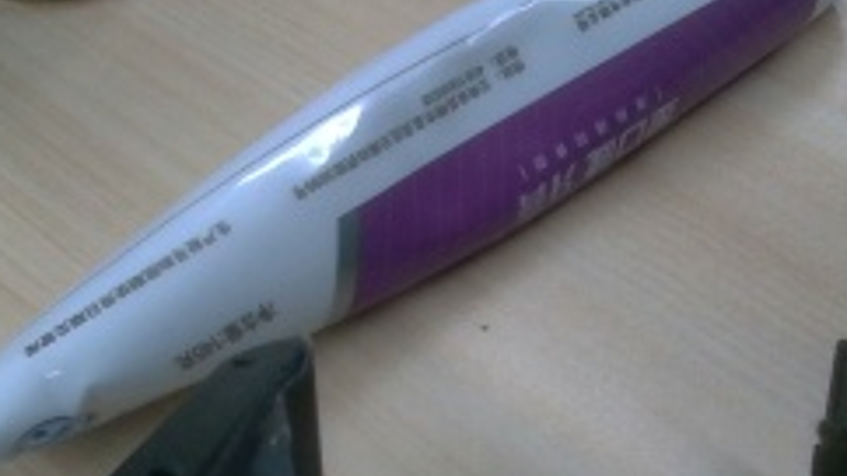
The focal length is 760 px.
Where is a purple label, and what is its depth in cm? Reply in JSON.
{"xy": [519, 166], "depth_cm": 13.2}
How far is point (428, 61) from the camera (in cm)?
12.4
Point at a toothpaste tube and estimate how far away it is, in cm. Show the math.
Location: (491, 113)
Edges: (306, 109), (412, 286)
Apparent size = sqrt((412 - 306)**2 + (286 - 109)**2) = 206 px
Physical size ~ 3.4 cm
Depth = focal length * physical size / apparent size = 760 * 3.4 / 206 = 12.5 cm
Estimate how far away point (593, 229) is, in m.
0.147
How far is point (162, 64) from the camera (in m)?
0.174
